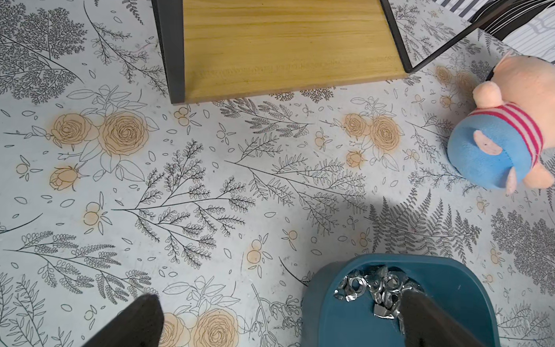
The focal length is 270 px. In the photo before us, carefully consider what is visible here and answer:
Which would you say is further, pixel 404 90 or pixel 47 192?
pixel 404 90

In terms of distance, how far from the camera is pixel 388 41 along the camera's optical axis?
350 mm

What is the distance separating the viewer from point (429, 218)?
324 millimetres

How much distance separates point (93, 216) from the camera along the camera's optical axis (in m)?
0.22

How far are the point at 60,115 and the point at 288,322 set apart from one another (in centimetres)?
26.5

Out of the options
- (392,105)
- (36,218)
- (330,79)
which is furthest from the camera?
(392,105)

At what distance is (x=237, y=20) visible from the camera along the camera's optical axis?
28.7 cm

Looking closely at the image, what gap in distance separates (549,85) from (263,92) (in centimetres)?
32.2

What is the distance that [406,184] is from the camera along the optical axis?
32.4 centimetres

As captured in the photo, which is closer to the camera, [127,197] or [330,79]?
[127,197]

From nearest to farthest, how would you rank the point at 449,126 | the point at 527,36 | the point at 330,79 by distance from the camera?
the point at 330,79, the point at 449,126, the point at 527,36

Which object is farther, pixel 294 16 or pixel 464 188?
pixel 464 188

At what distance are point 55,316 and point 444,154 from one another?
43.0 cm

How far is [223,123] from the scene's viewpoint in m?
0.27

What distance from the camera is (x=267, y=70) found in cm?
28.8

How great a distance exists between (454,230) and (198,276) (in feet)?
0.98

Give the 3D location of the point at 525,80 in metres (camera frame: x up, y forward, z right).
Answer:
(0.104, 0.309, 0.290)

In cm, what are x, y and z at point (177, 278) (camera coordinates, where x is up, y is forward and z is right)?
(-8.3, 23.3, -8.5)

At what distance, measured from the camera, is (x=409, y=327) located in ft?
0.29

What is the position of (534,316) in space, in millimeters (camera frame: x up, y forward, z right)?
(-161, 341, 312)

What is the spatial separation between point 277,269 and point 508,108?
0.31m

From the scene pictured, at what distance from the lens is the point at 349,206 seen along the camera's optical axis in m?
0.29

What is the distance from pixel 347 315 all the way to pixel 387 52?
11.70 inches
